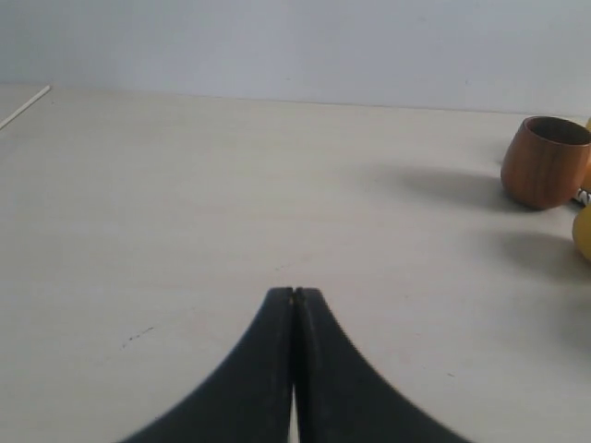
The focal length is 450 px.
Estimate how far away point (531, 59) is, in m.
0.621
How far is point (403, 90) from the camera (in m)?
0.652
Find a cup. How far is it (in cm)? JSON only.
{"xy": [547, 157], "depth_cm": 42.7}
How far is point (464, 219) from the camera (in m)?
0.446
